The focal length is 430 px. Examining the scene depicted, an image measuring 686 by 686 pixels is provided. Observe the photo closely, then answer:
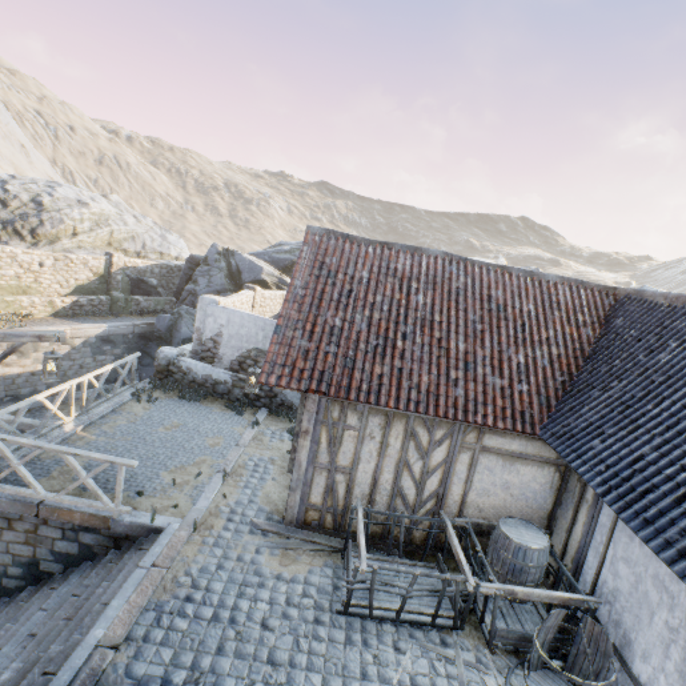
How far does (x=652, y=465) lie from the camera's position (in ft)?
18.5

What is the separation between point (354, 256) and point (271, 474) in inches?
223

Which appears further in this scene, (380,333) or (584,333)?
(584,333)

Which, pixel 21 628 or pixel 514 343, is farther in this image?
pixel 514 343

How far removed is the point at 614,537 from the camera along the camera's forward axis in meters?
6.67

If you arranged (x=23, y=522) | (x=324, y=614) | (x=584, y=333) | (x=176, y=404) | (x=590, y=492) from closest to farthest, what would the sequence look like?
(x=324, y=614), (x=590, y=492), (x=23, y=522), (x=584, y=333), (x=176, y=404)

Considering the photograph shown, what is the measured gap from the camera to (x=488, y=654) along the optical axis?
21.5ft

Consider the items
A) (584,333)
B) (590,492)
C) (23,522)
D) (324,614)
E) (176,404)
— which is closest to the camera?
(324,614)

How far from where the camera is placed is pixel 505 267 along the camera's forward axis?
1021cm

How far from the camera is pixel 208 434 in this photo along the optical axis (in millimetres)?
12058

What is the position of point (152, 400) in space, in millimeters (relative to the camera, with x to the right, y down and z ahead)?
(-5921, 1769, 13662)

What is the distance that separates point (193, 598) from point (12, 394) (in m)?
16.1

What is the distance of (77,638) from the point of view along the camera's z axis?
602 cm

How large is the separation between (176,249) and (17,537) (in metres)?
27.8

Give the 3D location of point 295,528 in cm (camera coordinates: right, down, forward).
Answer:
(-94, 367, 862)

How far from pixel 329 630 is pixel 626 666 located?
4.24 meters

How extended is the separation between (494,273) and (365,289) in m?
3.29

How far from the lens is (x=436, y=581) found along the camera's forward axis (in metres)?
7.80

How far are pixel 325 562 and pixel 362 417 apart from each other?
272 centimetres

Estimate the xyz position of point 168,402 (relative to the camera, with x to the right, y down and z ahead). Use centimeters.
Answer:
(-544, 186, 1368)

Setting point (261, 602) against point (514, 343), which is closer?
point (261, 602)

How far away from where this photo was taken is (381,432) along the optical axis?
821 centimetres

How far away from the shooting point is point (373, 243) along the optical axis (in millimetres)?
10262
